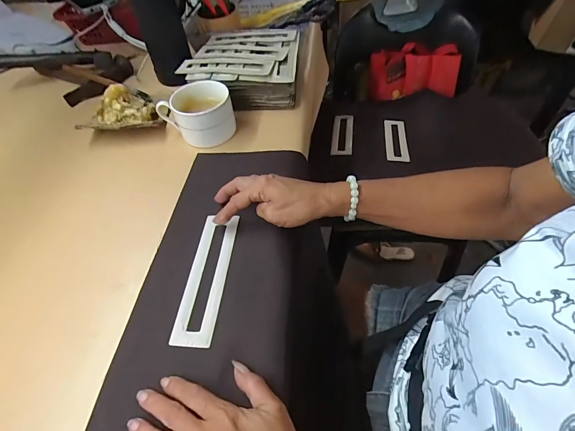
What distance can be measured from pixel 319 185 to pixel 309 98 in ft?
1.16

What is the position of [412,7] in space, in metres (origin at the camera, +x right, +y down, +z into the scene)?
(0.314, -0.522, 0.828)

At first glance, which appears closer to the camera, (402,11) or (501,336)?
(501,336)

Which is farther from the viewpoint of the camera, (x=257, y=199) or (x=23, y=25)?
(x=23, y=25)

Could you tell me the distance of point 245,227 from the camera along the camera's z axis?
40.2 cm

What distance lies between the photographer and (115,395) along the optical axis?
11.61 inches

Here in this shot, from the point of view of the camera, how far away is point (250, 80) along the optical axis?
50.4 centimetres

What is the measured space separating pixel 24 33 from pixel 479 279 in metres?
0.99

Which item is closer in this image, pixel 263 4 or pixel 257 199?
pixel 257 199

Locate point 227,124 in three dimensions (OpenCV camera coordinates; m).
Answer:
(-0.089, -0.134, 0.487)

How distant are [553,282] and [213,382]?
10.24 inches

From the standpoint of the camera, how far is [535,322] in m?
0.17

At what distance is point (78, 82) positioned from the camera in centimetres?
63.1

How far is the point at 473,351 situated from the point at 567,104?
2.27 meters

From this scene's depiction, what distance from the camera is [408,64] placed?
0.87 meters

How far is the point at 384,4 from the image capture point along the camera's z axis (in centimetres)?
83.4

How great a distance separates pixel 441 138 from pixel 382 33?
32.3 cm

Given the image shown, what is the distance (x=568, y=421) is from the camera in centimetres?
14.8

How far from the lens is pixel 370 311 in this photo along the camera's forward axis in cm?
45.5

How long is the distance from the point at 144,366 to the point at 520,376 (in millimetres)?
293

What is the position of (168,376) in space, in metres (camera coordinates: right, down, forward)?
(-0.106, 0.144, 0.294)

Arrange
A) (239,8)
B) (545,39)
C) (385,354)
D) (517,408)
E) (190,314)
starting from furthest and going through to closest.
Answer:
(545,39), (239,8), (385,354), (190,314), (517,408)

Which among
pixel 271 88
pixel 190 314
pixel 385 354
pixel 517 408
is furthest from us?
pixel 271 88
